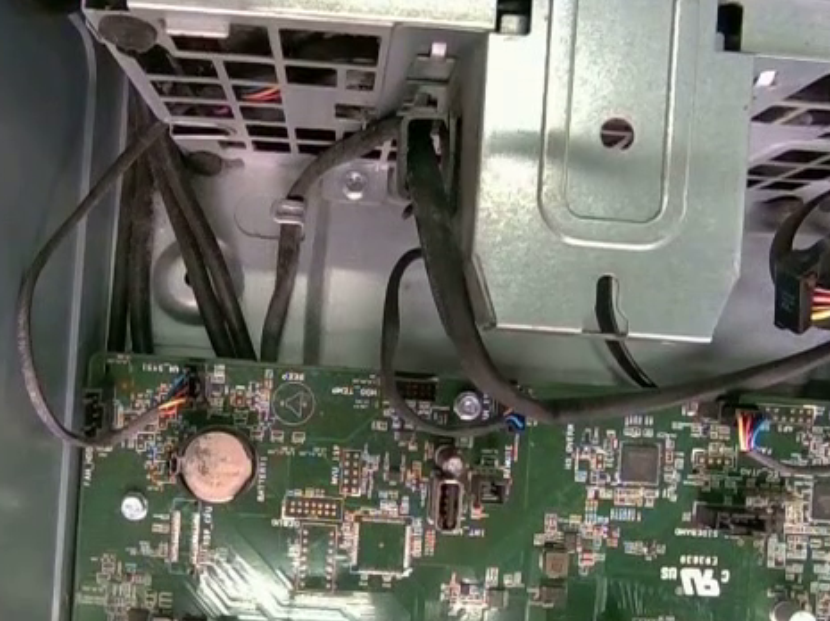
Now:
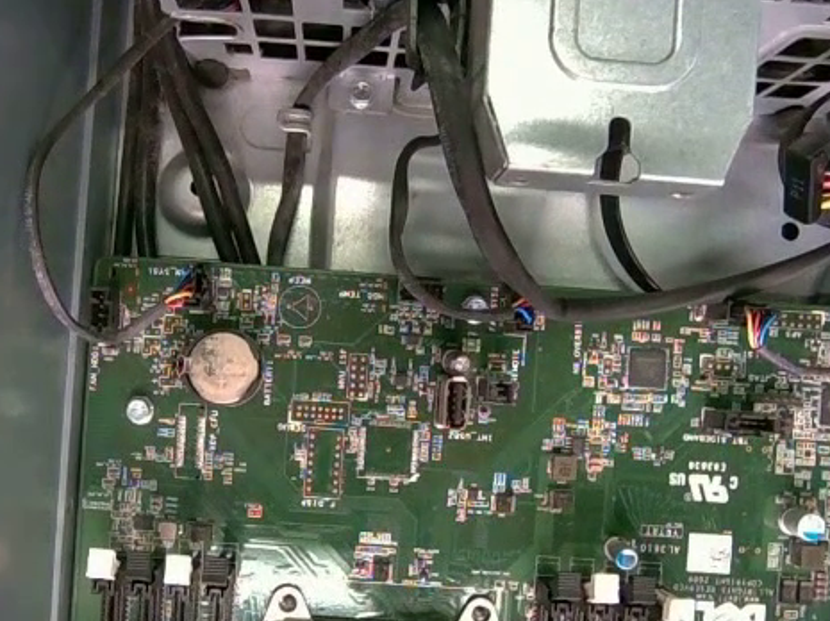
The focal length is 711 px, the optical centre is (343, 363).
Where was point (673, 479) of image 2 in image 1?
[665, 573]
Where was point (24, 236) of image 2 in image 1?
[17, 354]
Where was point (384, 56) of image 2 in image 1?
[377, 153]
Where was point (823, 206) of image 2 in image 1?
[814, 317]
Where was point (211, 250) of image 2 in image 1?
[205, 341]
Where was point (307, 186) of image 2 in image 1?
[301, 275]
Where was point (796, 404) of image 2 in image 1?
[788, 498]
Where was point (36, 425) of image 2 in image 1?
[30, 533]
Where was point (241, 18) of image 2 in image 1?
[234, 123]
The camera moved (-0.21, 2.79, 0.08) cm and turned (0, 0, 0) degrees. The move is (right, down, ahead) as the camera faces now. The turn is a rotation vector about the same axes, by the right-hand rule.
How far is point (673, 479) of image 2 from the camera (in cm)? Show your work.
Match in image 1: (665, 573)
Lens distortion: small
Corrected for the turn = (665, 573) rotated by (0, 0, 0) degrees = (665, 573)
Shift in y = 573 − 479 = 94 px
Pixels from centre = 573 − 363 = 210 px
Depth = (focal length × move down − pixels from centre × move ahead) / shift = (711 × 2.79 − 210 × 0.08) / 94 = (1983.69 − 16.8) / 94 = 1966.89 / 94 = 20.9 cm
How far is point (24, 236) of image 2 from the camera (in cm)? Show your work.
Match in image 1: (17, 354)
Lens distortion: small
Corrected for the turn = (17, 354) rotated by (0, 0, 0) degrees = (17, 354)
Shift in y = 354 − 236 = 118 px
Pixels from centre = 354 − 363 = -9 px
Depth = (focal length × move down − pixels from centre × move ahead) / shift = (711 × 2.79 − (-9) × 0.08) / 118 = (1983.69 − (-0.72)) / 118 = 1984.41 / 118 = 16.8 cm
